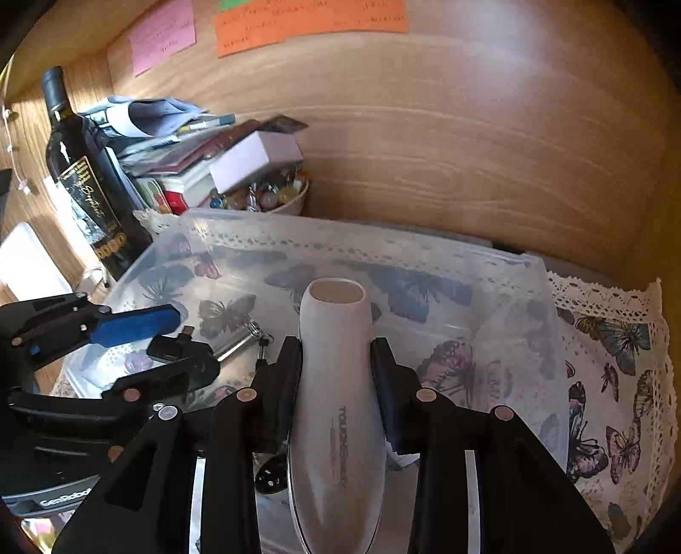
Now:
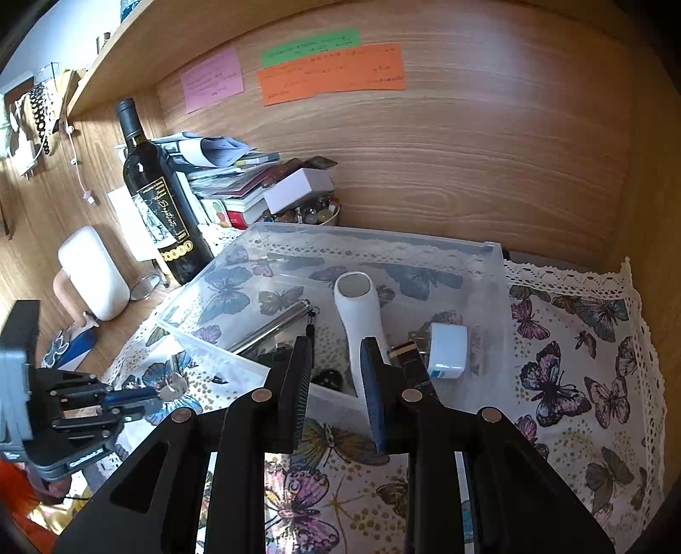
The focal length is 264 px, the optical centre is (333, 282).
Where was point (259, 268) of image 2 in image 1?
[203, 266]
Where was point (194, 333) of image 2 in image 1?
[126, 357]
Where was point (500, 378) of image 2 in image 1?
hidden
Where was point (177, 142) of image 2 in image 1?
[105, 110]
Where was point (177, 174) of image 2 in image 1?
[107, 150]
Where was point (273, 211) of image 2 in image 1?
[221, 190]
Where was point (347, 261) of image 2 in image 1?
[316, 257]
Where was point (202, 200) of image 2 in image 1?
[136, 181]
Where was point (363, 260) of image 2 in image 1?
[337, 257]
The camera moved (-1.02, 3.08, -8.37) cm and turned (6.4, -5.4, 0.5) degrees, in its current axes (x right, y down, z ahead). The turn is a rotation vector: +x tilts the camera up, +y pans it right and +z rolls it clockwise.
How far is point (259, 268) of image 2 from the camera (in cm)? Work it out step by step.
In image 1: (203, 266)
Lens distortion: too large to triangulate
Estimated depth ~ 33.5 cm
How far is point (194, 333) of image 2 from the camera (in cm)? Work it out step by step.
In image 1: (126, 357)
Lens distortion: too large to triangulate
Estimated depth ~ 26.5 cm
